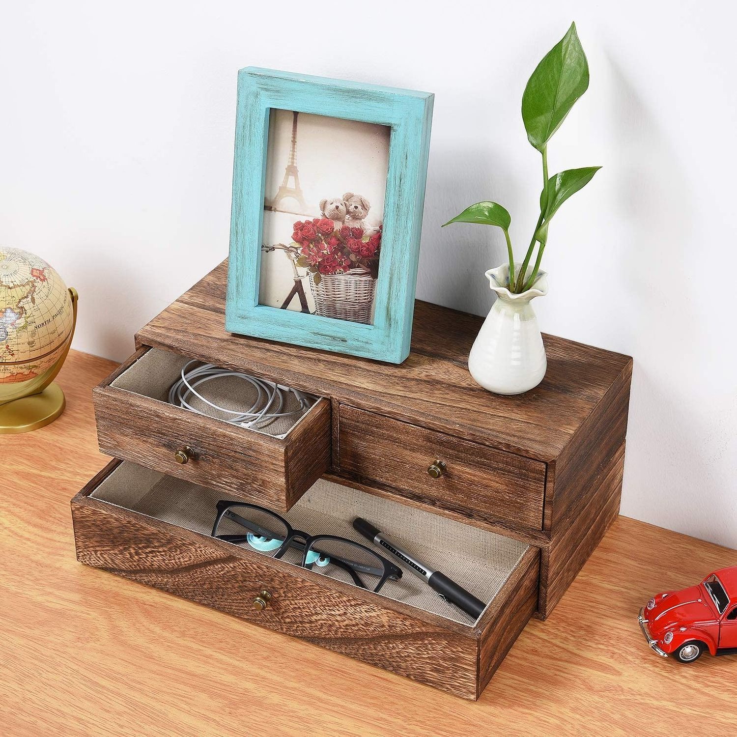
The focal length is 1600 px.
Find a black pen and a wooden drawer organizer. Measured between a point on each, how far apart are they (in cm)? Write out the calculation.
Black pen: pixel (424, 571), depth ≈ 115.6 cm
Wooden drawer organizer: pixel (364, 470), depth ≈ 114.2 cm
Offset across the image ≈ 8.5 cm
Depth offset = 115.6 - 114.2 = 1.4 cm
Straight-line distance = √(offset across the image² + depth offset²) = √(8.5² + 1.4²) = 8.6 cm
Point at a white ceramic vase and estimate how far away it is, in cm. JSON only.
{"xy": [509, 339], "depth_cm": 109.2}
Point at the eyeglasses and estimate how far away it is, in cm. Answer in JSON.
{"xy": [298, 541], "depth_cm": 118.0}
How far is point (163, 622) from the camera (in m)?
1.129
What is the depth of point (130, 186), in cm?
131.9
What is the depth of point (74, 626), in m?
1.120
